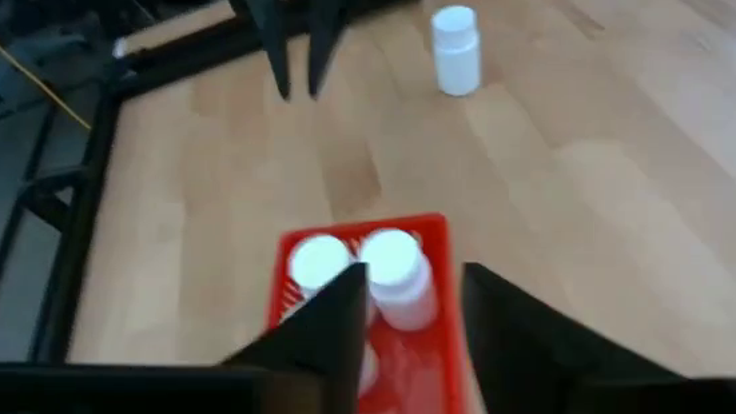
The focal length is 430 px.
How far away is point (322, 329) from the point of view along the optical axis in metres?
0.07

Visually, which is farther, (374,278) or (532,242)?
(532,242)

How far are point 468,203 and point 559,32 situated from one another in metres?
0.23

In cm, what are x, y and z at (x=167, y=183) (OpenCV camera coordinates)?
(-21.0, -2.5, 44.9)

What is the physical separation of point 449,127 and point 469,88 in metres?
0.05

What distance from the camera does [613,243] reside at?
11.70 inches

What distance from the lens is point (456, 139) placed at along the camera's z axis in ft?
1.27

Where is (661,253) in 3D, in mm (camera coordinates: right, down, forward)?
(195, 31, 286)

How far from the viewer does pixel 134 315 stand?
360 mm

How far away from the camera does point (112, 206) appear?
1.476 feet

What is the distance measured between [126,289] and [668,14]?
1.862 ft

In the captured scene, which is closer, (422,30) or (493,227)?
(493,227)

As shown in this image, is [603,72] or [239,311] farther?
[603,72]

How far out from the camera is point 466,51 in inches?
15.03

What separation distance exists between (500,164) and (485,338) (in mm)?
293

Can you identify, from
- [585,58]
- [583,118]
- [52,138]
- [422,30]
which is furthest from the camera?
[52,138]

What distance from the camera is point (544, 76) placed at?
1.335ft

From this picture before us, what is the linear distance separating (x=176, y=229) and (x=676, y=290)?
1.316 ft

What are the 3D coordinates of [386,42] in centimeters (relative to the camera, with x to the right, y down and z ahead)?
(2.2, -19.2, 50.2)

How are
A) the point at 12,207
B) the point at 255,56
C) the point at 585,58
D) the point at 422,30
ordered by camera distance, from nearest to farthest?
1. the point at 585,58
2. the point at 422,30
3. the point at 255,56
4. the point at 12,207

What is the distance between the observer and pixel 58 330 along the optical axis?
0.36 metres

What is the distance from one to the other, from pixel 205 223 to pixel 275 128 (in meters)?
0.13

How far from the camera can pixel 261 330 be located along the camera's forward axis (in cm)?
32.4
